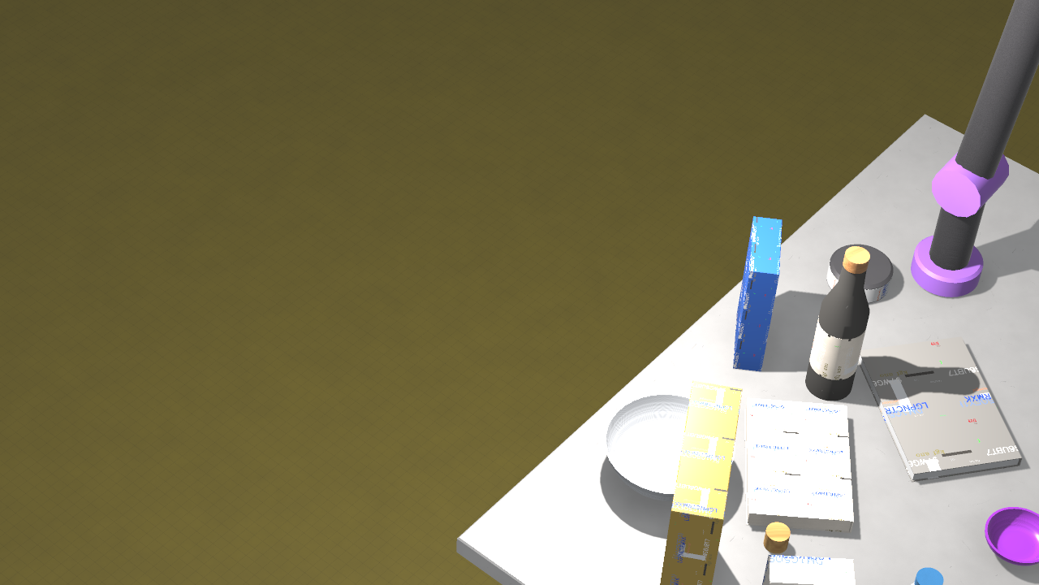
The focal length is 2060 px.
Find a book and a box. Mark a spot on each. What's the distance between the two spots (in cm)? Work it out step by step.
Book: pixel (798, 465), depth ≈ 251.3 cm
Box: pixel (757, 293), depth ≈ 255.0 cm
Difference in the image plane ≈ 21.4 cm
Depth difference = 255.0 − 251.3 = 3.7 cm
Total distance = √(difference in the image plane² + depth difference²) = √(21.4² + 3.7²) = 21.7 cm
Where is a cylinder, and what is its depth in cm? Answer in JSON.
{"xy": [777, 538], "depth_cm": 243.3}
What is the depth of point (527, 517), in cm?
246.8
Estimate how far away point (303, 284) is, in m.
3.82
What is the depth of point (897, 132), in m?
4.20
